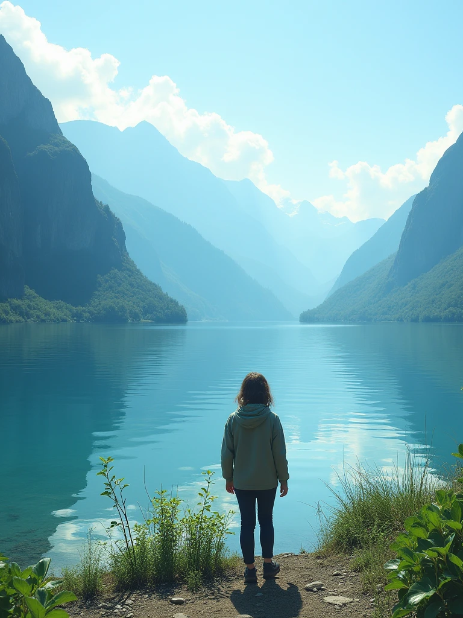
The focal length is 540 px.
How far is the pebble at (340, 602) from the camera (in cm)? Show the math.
Endpoints: (323, 599), (353, 601)
Real span ≈ 28.9 cm
Span in pixels = √((353 - 323)² + (601 - 599)²) = 30 px
Depth = focal length · real span / span in pixels = 540 · 28.9 / 30 = 520.2 cm
